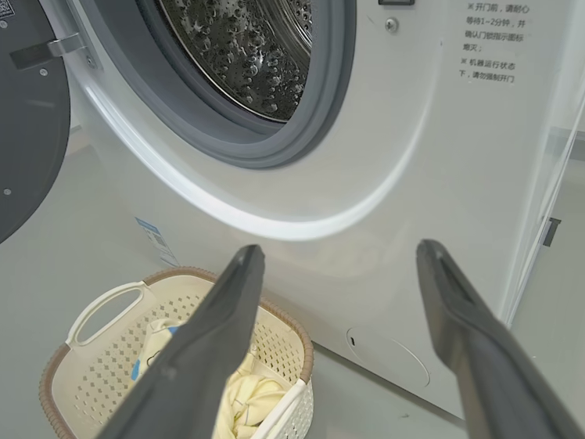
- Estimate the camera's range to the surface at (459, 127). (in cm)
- 21.4 cm from the camera.
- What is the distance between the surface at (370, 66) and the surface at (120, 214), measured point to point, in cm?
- Looks like 84.4 cm.
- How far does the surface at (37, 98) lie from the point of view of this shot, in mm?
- About 452 mm.
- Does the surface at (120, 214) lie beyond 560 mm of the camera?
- Yes.
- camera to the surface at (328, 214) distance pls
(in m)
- It's 0.370 m away.
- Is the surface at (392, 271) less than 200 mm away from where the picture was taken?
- No.
